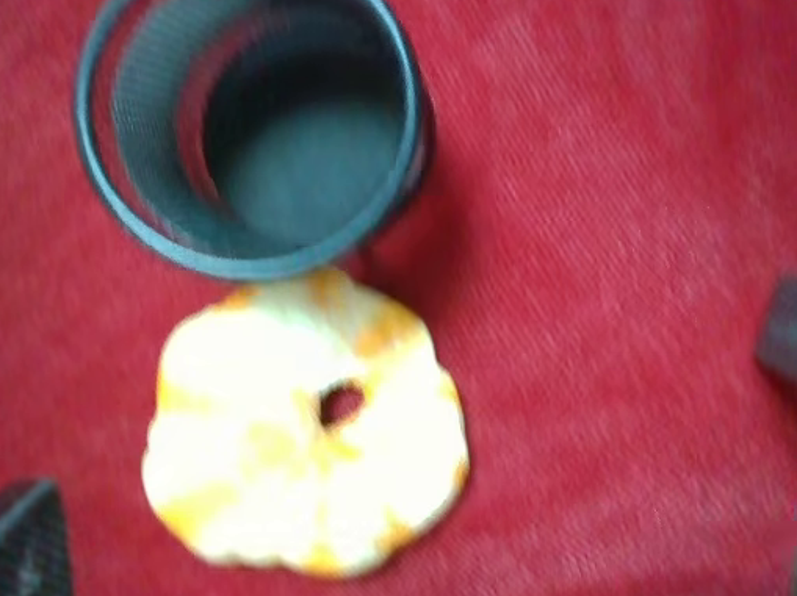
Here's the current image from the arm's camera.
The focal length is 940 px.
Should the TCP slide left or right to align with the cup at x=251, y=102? left
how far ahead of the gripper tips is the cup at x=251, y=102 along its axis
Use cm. about 21.3cm
